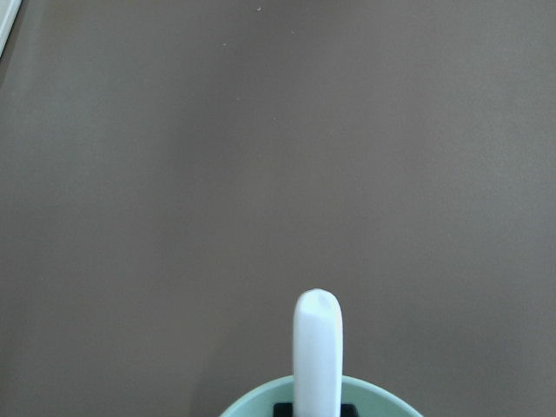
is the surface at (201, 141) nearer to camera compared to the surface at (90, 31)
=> Yes
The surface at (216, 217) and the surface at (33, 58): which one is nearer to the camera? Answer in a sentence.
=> Weighing the surface at (216, 217) against the surface at (33, 58) for camera distance, the nearer is the surface at (216, 217).
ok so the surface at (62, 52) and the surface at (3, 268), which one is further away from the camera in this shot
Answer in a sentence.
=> Given the surface at (62, 52) and the surface at (3, 268), the farther one from the lens is the surface at (62, 52).
